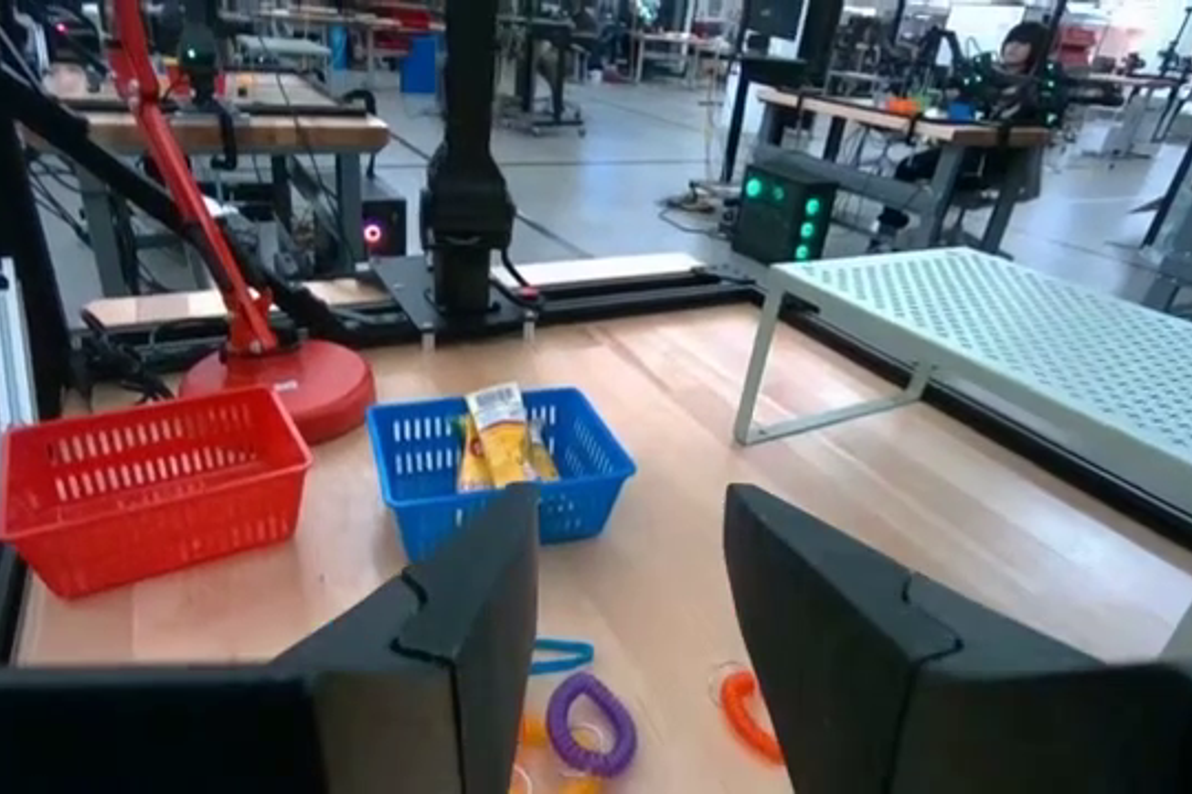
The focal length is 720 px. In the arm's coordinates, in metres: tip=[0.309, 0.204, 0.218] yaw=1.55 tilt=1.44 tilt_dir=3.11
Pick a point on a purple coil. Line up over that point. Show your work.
Purple coil: at (592, 762)
Where the gripper would land: below the image
Gap right in the image: about 0.012 m
Gap up in the image: about 0.114 m
Image right, in the arm's axes = (cos(yaw), sin(yaw)) = (cos(1.55), sin(1.55)) = (0.021, 1.000)
Image up, in the arm's axes = (-sin(yaw), cos(yaw)) = (-1.000, 0.021)
Move = gap right * image right + gap up * image up = 0.012 * (0.021, 1.000) + 0.114 * (-1.000, 0.021) = (-0.114, 0.014) m
New position = tip + move = (0.309, 0.204) + (-0.114, 0.014) = (0.195, 0.218) m
Length of the move = sqrt((-0.114)^2 + 0.014^2) = 0.115 m
Lined up to begin with (within 0.02 m)? 0.115 >= 0.02, so no
